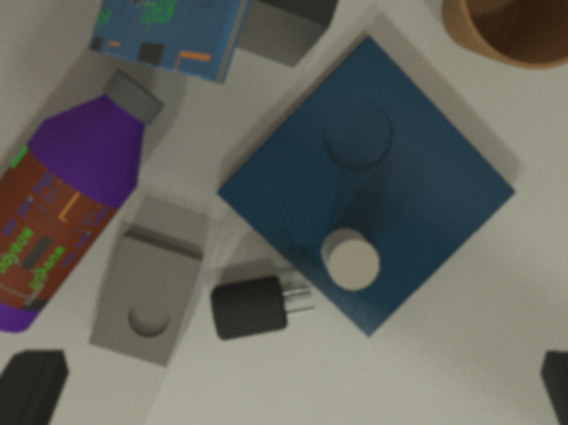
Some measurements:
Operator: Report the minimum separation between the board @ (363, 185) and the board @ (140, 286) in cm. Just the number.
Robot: 3.2
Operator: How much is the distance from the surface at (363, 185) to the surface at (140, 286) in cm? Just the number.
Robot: 13.9
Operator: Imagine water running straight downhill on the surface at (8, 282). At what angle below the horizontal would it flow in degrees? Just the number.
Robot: 18
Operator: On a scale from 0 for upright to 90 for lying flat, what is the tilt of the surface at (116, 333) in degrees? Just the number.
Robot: 90
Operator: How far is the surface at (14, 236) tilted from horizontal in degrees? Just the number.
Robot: 3
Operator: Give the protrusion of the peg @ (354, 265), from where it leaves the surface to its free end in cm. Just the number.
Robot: 3.8
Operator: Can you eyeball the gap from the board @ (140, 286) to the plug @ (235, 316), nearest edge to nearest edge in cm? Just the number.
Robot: 1.0
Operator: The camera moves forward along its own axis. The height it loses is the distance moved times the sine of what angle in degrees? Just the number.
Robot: 82
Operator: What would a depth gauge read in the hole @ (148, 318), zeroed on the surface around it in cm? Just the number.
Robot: 0.4
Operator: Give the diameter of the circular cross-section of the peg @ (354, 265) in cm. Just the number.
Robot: 2.7
